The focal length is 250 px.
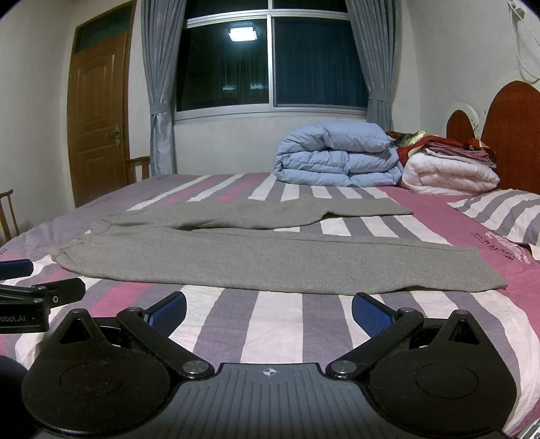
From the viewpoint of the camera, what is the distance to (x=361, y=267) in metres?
0.368

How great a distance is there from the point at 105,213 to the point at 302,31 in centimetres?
196.5

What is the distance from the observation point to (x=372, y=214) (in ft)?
2.014

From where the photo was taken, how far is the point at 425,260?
372 mm

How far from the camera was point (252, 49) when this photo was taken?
163.6 cm

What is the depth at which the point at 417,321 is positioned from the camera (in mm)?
75

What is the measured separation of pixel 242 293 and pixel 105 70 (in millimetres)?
2498

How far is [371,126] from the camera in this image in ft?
3.102

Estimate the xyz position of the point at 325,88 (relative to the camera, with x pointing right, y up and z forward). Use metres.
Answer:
(0.438, 1.151, 1.725)

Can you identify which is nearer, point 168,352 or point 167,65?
point 168,352

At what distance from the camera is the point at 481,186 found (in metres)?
0.835

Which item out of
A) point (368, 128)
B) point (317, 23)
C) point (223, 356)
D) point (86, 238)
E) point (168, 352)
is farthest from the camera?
point (317, 23)

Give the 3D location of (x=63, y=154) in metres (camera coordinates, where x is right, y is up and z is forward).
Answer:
(-2.105, 0.809, 1.807)

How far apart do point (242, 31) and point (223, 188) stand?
5.257 feet

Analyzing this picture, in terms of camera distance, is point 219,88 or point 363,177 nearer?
point 363,177

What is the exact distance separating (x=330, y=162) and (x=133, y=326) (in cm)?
101.4

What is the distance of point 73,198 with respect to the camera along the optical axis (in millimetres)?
2005

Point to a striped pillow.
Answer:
(506, 213)
